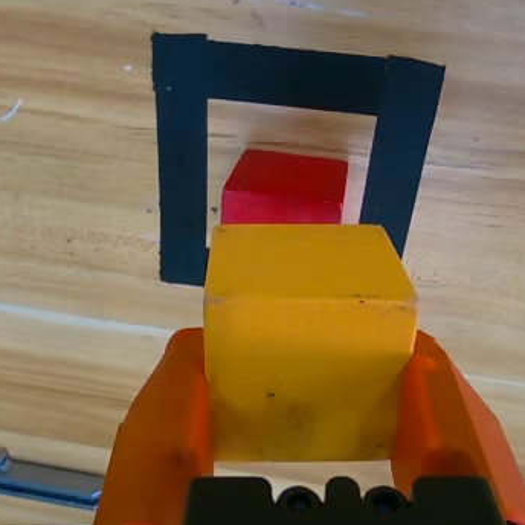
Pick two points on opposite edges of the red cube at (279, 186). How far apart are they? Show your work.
Physical span ≈ 4.1 cm
Edges: (225, 186), (345, 186)
Apparent span = 345 - 225 = 120 px
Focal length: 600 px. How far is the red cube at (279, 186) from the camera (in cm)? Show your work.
Depth = focal length · physical span / apparent span = 600 · 4.1 / 120 = 20.5 cm
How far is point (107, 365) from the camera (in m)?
0.30
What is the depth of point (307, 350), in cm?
12.4
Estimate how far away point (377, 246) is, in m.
0.14
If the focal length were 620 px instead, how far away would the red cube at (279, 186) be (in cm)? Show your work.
Depth = focal length · physical span / apparent span = 620 · 4.1 / 120 = 21.2 cm
